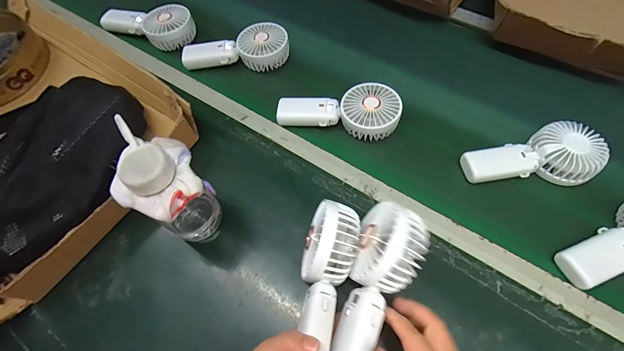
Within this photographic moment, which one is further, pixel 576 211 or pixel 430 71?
pixel 430 71

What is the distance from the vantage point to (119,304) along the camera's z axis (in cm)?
34.9

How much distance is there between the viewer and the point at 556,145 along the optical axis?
0.41 metres

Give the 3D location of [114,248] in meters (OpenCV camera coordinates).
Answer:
(-0.247, 0.091, 0.379)

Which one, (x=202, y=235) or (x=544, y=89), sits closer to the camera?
(x=202, y=235)

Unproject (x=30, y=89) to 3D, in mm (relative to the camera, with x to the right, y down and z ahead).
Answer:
(-467, -143, 501)

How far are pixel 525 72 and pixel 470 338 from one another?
48.1 cm

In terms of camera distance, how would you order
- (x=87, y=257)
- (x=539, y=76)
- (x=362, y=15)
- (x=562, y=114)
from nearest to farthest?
(x=87, y=257) → (x=562, y=114) → (x=539, y=76) → (x=362, y=15)

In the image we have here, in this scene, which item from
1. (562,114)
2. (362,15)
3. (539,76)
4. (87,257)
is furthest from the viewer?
(362,15)

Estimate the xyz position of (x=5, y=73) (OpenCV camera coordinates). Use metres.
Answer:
(-0.469, -0.156, 0.463)

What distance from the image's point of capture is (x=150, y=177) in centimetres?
26.2

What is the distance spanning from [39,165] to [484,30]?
29.24 inches

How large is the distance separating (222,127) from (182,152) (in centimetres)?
17.5

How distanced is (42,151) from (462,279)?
52.6 centimetres

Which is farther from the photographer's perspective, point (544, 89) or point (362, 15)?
point (362, 15)

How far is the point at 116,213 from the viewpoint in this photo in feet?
1.24

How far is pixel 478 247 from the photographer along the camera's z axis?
0.38 meters

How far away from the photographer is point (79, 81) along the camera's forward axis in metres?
0.42

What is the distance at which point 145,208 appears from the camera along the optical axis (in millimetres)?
276

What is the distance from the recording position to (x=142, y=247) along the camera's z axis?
388 millimetres

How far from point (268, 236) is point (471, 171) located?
0.939 ft

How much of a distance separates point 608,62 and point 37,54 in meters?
0.95

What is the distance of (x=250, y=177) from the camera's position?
0.42m
